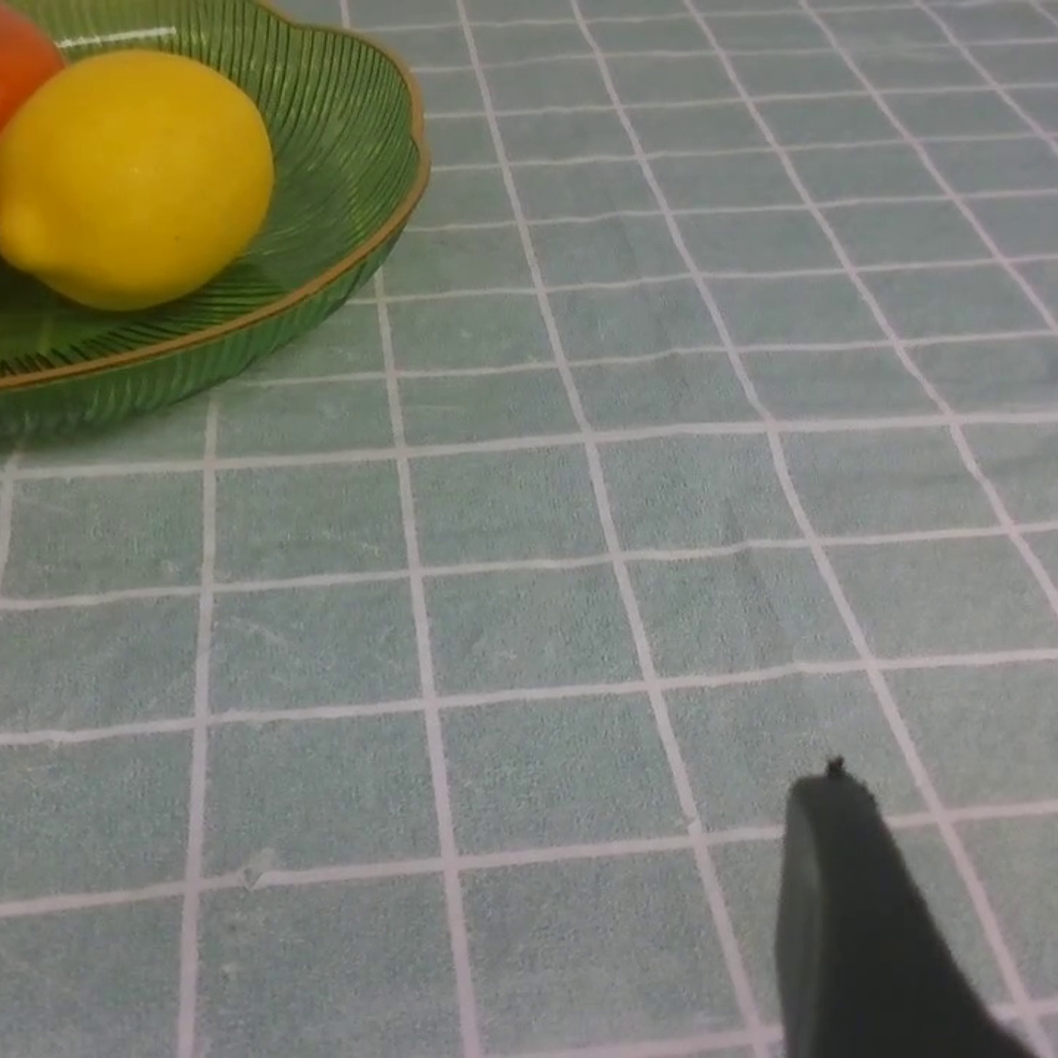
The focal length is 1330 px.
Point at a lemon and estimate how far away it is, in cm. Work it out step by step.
Location: (130, 159)
Edges: (63, 295), (199, 63)
Span in the image = √((199 - 63)² + (295 - 63)²) = 269 px
True span ≈ 7.5 cm
Depth = focal length · true span / span in the image = 1330 · 7.5 / 269 = 37.1 cm
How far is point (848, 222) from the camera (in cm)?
43.1
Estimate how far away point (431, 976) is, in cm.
23.6
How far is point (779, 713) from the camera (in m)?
0.280
